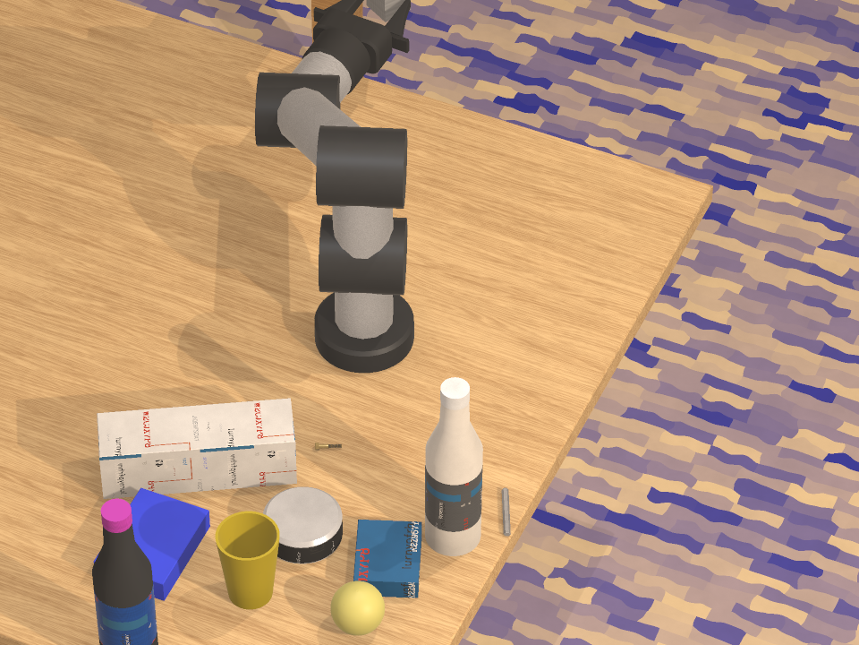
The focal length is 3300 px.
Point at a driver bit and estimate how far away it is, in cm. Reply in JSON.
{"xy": [506, 511], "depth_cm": 355.6}
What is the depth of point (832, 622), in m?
4.42
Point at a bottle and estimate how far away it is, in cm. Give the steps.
Pixel: (123, 582)
Edges: (92, 575), (152, 570)
Span in pixels = √((152 - 92)² + (575 - 570)²) = 60 px
Physical span ≈ 6.0 cm
Distance = focal length · physical span / span in pixels = 3300 · 6.0 / 60 = 330.0 cm
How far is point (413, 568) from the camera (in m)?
3.48
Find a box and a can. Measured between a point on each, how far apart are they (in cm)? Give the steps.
Box: at (389, 556), depth ≈ 348.5 cm
Can: at (306, 524), depth ≈ 350.5 cm
Offset across the image ≈ 9.4 cm
Depth offset = 350.5 - 348.5 = 2.0 cm
Distance = √(offset across the image² + depth offset²) = √(9.4² + 2.0²) = 9.6 cm
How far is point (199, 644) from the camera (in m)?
3.44
